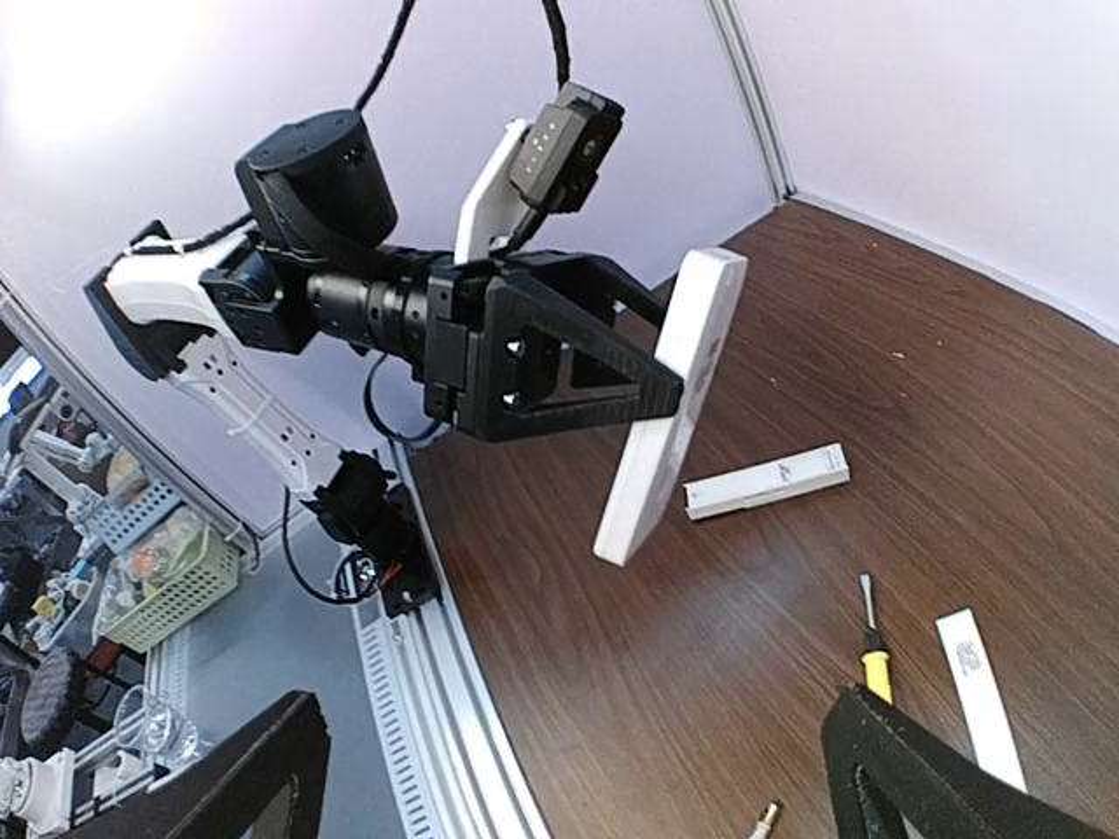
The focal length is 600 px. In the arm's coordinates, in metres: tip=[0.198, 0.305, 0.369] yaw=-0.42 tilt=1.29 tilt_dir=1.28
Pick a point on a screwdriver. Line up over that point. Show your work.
Screwdriver: pixel (876, 659)
Going straight down, the gripper lands: below the image
Gap right in the image ~ 0.088 m
Gap up in the image ~ 0.125 m
Image right, in the arm's axes = (cos(yaw), sin(yaw)) = (cos(-0.42), sin(-0.42)) = (0.913, -0.408)
Image up, in the arm's axes = (-sin(yaw), cos(yaw)) = (0.408, 0.913)
Move = gap right * image right + gap up * image up = 0.088 * (0.913, -0.408) + 0.125 * (0.408, 0.913) = (0.131, 0.078) m
Target = tip + move = (0.198, 0.305) + (0.131, 0.078) = (0.329, 0.383) m
Length of the move = sqrt(0.131**2 + 0.078**2) = 0.152 m
Already lined up (within 0.02 m)? 0.152 >= 0.02, so no
